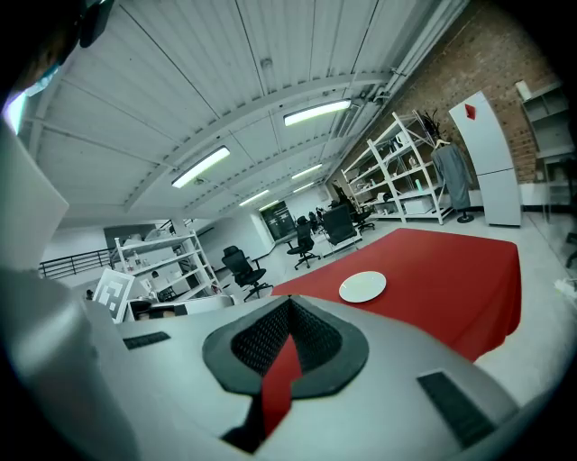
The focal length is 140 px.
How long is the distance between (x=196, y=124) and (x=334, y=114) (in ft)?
8.613

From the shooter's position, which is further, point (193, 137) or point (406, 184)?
point (406, 184)

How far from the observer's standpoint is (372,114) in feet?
7.127

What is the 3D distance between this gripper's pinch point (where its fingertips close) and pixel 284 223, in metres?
4.535

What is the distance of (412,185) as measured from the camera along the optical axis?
2162 mm

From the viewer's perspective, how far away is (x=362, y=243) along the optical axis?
256.0 cm

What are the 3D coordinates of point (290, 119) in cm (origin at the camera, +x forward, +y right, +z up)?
(170.5, -0.7, 163.2)

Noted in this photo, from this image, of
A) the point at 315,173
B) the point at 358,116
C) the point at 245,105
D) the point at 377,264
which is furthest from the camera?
the point at 315,173

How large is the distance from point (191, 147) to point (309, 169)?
365.1cm

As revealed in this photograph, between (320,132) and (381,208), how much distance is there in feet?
8.097

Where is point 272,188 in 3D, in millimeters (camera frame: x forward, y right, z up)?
(4553, -634, 1390)

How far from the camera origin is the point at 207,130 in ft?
4.929

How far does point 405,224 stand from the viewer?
2.261 metres

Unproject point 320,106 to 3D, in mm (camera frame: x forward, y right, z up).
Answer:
(1597, 434, 1817)

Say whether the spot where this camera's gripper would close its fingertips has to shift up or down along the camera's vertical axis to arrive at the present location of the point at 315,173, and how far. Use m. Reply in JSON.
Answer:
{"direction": "up", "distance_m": 2.015}

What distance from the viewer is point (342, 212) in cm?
207.1

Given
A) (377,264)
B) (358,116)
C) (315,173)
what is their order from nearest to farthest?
(377,264), (358,116), (315,173)

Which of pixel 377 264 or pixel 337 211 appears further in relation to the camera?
pixel 337 211

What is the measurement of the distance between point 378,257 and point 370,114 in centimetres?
335.1

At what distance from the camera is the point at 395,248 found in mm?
511

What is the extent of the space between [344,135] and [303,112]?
1829mm

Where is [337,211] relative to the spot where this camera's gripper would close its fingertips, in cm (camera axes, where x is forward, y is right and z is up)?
(196.8, 73.8, 33.5)

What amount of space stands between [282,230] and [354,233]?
110.87 inches

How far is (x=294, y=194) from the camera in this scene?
4.655 m

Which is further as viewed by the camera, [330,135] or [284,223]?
[284,223]

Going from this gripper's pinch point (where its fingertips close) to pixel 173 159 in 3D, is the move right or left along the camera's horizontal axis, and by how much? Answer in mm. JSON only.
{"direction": "left", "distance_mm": 1763}

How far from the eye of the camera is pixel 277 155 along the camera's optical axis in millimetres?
3224
